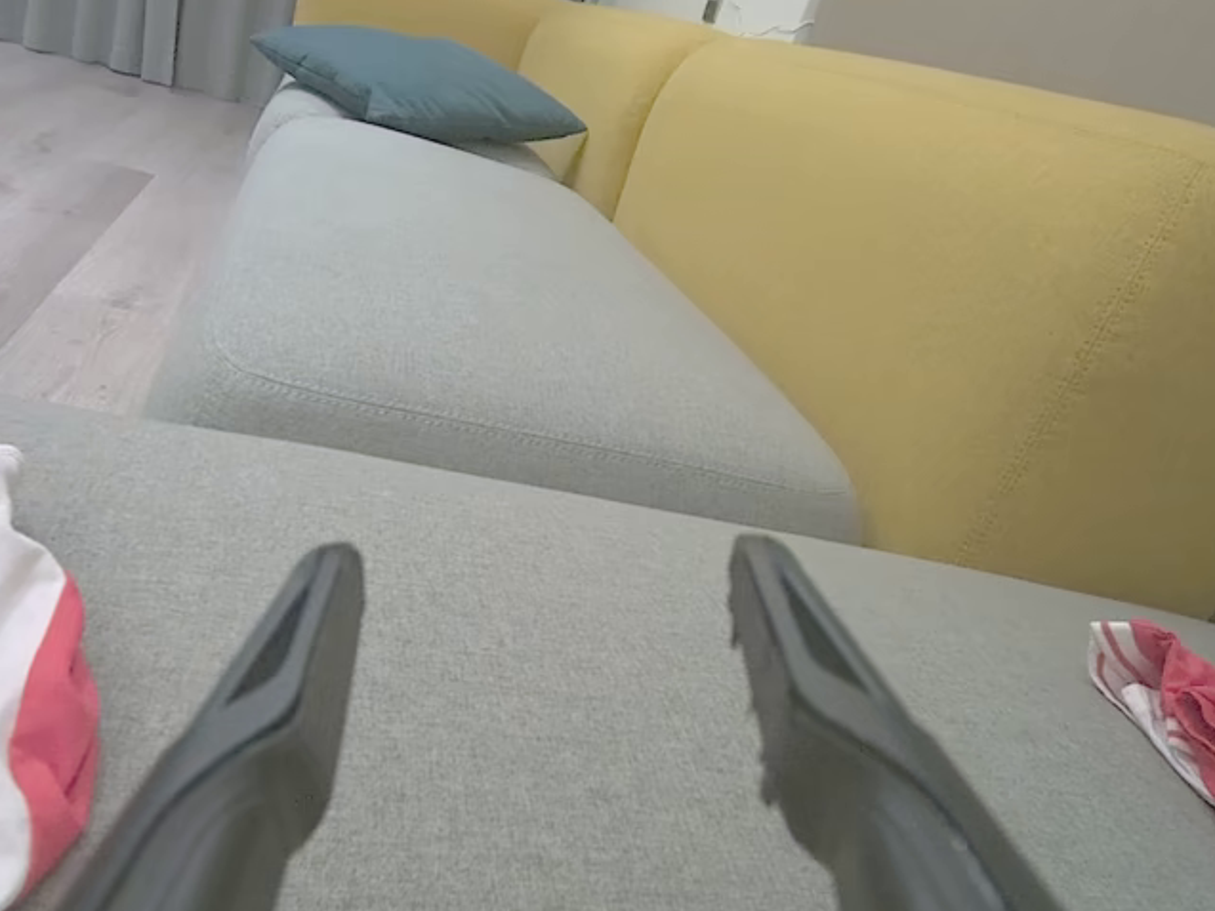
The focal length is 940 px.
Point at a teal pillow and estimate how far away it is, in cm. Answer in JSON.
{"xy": [409, 82], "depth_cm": 161.9}
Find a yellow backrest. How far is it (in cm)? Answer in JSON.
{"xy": [1061, 298], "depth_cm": 68.2}
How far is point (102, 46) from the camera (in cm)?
328.0
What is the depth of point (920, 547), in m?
0.775
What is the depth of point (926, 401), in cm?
78.8
